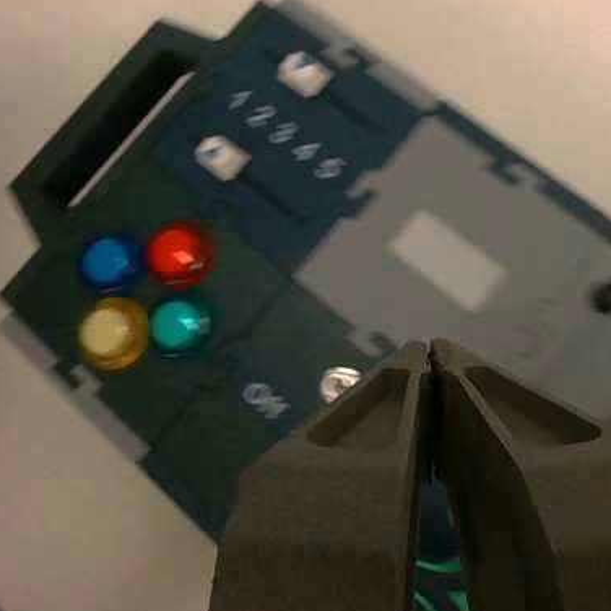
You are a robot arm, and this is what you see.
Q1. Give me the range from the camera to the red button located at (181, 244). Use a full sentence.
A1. Relative to the camera, the red button located at (181, 244) sits at a depth of 0.318 metres.

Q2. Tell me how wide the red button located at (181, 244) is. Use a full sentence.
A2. The width across the red button located at (181, 244) works out to 0.030 metres.

